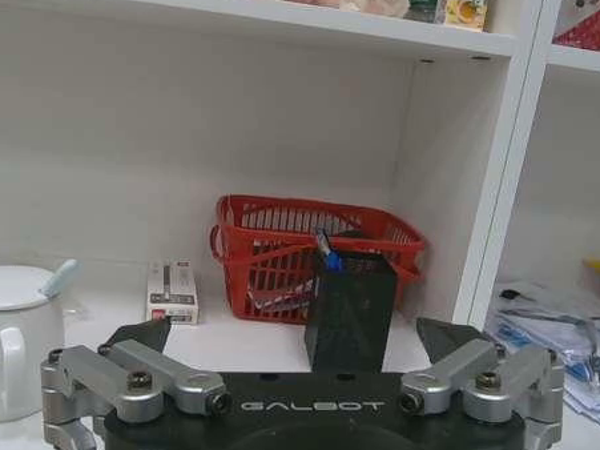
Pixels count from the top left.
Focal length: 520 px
Q1. Please give distance of the black pen holder at x=351, y=306 from the point at x=169, y=31.
A1. 418 mm

Q2. What's the spatial distance between the point at x=423, y=143 and the point at x=536, y=167?
A2. 236 mm

Q3. Judging by depth only, is the black pen holder at x=351, y=306 nearer to the viewer than the point at x=29, y=172? (yes/no)
A3. Yes

